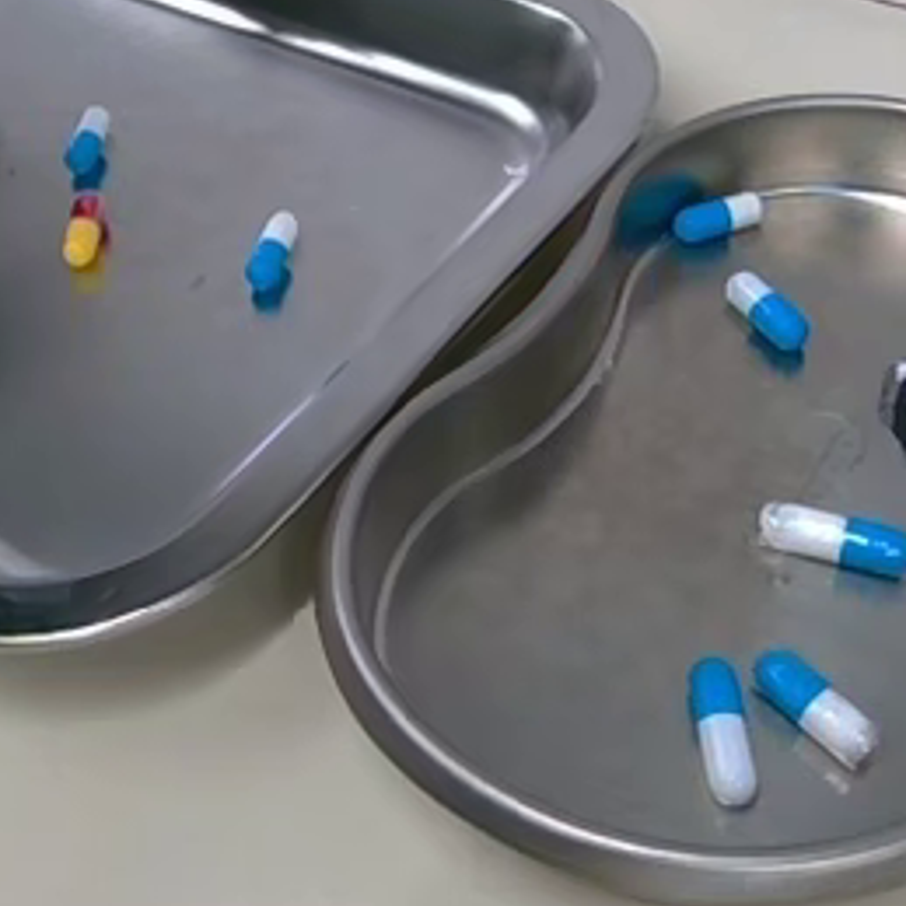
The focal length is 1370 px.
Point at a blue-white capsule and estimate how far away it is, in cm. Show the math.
Pixel: (718, 697)
Endpoints: (708, 658), (734, 806)
Size in the image = √((734 - 708)² + (806 - 658)²) = 150 px
Real size ≈ 2.4 cm
Depth = focal length · real size / size in the image = 1370 · 2.4 / 150 = 21.9 cm
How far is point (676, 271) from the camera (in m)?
0.28
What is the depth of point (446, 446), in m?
0.24
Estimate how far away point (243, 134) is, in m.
0.34
